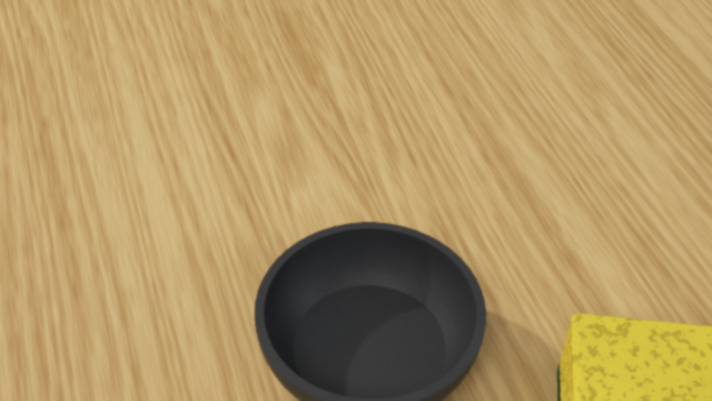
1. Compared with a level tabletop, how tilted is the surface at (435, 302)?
51°
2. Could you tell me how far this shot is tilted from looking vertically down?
44°
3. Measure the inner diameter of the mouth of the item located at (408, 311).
7.3 centimetres
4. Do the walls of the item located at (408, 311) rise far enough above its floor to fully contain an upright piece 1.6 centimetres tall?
Yes
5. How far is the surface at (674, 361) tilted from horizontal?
0°
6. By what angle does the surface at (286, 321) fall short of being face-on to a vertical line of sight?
53°
